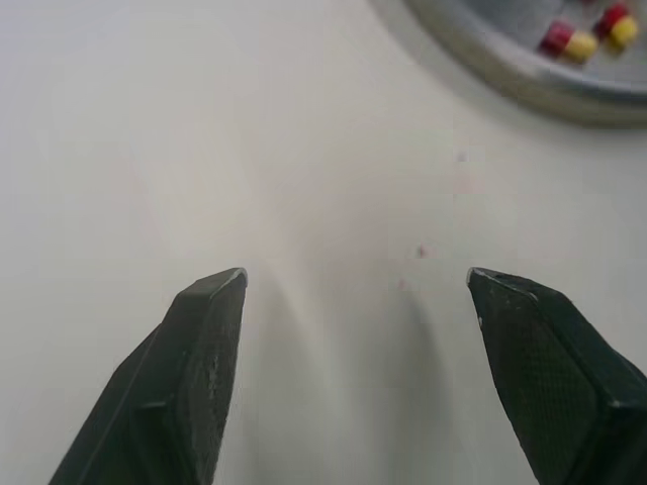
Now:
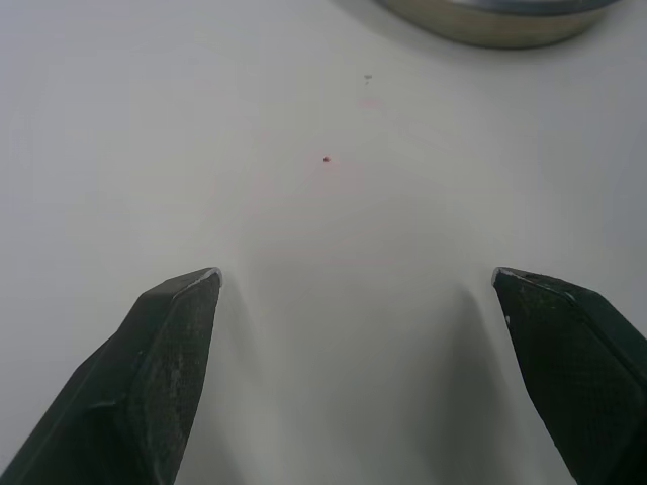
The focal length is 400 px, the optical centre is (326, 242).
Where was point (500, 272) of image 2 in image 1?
on the gripper
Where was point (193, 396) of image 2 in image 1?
on the gripper
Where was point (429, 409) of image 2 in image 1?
out of view
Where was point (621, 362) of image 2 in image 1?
on the gripper
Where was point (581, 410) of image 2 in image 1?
on the gripper
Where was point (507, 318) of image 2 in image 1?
on the gripper
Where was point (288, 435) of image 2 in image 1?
out of view
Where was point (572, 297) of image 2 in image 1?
on the gripper
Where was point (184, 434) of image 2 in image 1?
on the gripper
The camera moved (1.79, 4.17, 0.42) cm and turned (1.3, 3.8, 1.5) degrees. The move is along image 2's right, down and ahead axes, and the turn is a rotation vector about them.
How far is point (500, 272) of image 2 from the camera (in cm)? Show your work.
In image 1: it moves with the camera, so can't triangulate
Depth ≈ 9.5 cm
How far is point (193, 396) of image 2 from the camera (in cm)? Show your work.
In image 1: it moves with the camera, so can't triangulate
Depth ≈ 7.8 cm
